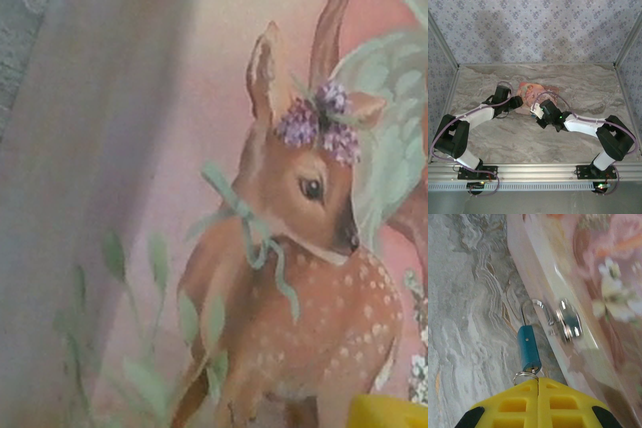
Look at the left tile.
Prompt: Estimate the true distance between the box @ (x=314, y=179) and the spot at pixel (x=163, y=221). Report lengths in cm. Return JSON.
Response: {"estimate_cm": 2.8}

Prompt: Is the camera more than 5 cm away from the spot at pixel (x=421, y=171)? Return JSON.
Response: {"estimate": true}

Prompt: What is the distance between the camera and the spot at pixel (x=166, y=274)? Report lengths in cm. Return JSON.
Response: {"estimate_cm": 8.7}

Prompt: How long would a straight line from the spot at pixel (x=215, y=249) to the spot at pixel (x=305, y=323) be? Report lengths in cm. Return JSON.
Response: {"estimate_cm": 2.0}

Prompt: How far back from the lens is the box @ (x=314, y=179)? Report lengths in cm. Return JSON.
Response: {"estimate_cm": 10.1}

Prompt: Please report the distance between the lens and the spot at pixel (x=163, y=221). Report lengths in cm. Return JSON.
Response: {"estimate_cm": 8.7}

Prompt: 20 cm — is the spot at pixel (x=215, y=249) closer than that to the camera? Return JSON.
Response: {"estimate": true}

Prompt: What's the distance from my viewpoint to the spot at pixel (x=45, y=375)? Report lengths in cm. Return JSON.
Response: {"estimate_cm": 8.8}

